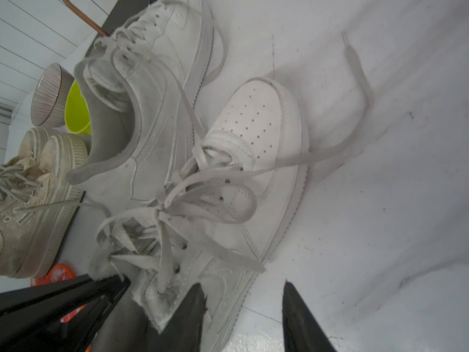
**Question:** fingertips to the right of the beige sneaker near (18, 251)? Return a boolean.
**Answer:** True

**Question:** In the frame, is the white laced shoe near (201, 213) left or right of the gripper jaws?
**Answer:** left

**Question:** Would the white sneaker near (141, 81) need to travel left to come in line with the gripper, which stays still? Return a boolean.
**Answer:** False

**Question:** Judging by depth from the camera, is the beige sneaker near (18, 251) closer or farther than the white sneaker near (141, 81)?
**Answer:** farther

**Question:** Which way, up or down in the image, would the white laced shoe near (201, 213) have to slide to end up at the white sneaker near (141, 81)?
**Answer:** up

**Question:** In terms of distance from the camera, is the white laced shoe near (201, 213) closer or farther than the beige sneaker near (18, 251)?
**Answer:** closer

